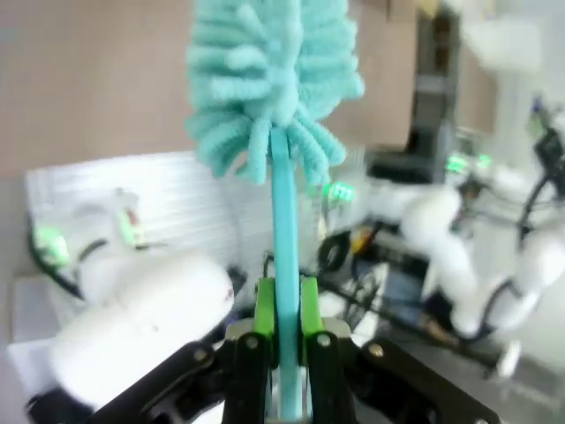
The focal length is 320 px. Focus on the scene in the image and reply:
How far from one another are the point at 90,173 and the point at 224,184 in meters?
0.33

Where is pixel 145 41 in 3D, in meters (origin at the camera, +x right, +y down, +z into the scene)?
(-0.226, -0.286, 0.436)

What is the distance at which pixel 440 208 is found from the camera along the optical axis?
838mm

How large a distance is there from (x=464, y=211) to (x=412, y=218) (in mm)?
1641

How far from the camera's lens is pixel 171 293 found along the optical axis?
35.3cm

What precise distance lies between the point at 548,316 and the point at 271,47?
3974mm

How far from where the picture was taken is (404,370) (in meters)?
0.09

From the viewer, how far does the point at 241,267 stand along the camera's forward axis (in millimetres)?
906

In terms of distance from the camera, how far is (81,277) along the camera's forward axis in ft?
1.33

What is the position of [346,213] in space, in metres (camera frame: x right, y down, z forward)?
(0.207, -0.012, 1.047)

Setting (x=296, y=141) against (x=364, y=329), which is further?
(x=364, y=329)

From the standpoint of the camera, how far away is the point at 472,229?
99.18 inches

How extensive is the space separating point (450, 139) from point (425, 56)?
5.090ft

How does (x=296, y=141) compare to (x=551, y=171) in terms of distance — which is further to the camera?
(x=551, y=171)

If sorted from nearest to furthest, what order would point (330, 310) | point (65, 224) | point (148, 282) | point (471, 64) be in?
point (148, 282) → point (65, 224) → point (330, 310) → point (471, 64)

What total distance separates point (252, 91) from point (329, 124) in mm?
708

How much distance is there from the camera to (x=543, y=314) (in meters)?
2.59

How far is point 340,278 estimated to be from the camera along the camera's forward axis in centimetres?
122.0

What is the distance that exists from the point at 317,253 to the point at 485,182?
4.155 feet

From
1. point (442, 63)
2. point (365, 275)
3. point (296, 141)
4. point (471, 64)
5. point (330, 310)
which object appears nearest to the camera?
point (296, 141)

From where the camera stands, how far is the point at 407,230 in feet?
2.73

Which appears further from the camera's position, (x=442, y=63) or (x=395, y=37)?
(x=442, y=63)

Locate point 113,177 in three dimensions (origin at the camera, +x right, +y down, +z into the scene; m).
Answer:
(-0.353, -0.082, 0.598)
